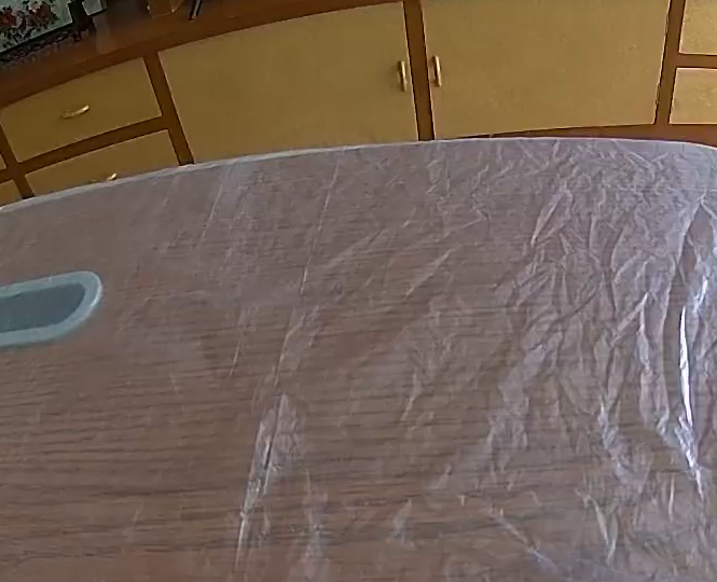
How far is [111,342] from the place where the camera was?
0.183m

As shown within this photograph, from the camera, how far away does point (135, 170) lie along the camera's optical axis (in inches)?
62.27

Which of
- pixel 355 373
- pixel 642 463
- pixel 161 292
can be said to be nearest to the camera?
pixel 642 463

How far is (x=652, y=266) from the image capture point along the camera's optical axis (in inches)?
6.51

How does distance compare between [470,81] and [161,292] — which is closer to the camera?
[161,292]

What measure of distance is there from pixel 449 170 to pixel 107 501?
0.462 ft

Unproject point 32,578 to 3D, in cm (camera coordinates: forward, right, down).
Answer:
(13.2, -8.0, 6.0)

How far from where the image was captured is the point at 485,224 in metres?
0.188

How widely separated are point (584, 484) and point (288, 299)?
0.305 ft

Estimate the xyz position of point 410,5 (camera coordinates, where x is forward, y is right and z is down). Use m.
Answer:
(1.329, 0.079, -0.611)

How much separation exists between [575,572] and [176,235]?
0.530 feet

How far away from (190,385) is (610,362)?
103mm

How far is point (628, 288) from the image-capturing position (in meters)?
0.160

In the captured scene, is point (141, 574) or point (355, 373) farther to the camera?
point (355, 373)

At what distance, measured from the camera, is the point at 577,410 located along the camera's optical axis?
0.448 ft

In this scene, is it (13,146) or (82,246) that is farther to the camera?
(13,146)

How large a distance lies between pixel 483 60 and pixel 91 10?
3.635ft

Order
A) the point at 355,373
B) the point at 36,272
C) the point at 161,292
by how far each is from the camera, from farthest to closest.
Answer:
the point at 36,272 → the point at 161,292 → the point at 355,373

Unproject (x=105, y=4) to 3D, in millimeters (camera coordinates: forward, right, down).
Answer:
(1696, -758, -839)

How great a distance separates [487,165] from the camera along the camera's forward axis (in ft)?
0.694

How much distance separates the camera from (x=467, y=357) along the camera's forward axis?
0.503 feet

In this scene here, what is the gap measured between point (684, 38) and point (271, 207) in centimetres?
145.9

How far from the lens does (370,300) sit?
0.173 metres
